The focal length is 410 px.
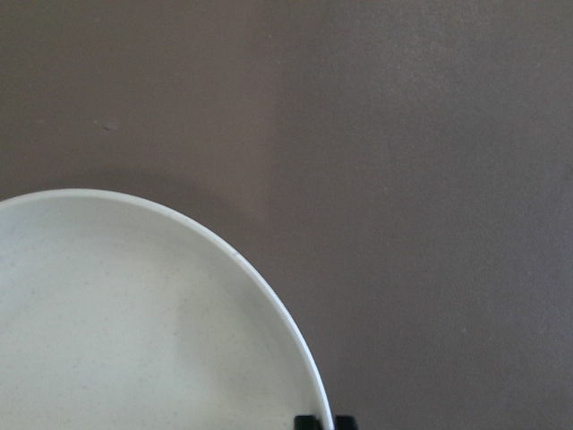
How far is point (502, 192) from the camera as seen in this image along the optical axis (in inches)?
6.65

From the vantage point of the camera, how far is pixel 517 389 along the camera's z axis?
0.524 ft

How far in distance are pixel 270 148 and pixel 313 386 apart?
0.099 m

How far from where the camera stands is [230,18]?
0.623 ft

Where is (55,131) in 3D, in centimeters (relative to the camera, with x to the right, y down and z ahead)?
(-10.8, -3.8, 19.3)

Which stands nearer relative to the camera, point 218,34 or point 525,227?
point 525,227

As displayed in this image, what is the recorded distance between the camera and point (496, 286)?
165 millimetres

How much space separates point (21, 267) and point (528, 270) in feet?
0.671

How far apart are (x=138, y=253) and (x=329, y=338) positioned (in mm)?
85

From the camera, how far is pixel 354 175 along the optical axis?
17.6 centimetres

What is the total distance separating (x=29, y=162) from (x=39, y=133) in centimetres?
1.5

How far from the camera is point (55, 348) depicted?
16.7 cm

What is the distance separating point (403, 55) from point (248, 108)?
71 millimetres

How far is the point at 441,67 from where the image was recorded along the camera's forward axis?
0.582ft

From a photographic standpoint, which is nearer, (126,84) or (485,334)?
(485,334)

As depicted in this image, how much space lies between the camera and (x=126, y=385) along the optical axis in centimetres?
16.4

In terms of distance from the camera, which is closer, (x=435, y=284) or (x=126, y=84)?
(x=435, y=284)

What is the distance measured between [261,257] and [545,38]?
15.2 cm

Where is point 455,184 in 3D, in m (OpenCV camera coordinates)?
(0.069, -0.012, 0.171)

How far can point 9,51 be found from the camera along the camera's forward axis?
0.200m

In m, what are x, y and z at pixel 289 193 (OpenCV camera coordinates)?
(0.001, -0.008, 0.178)
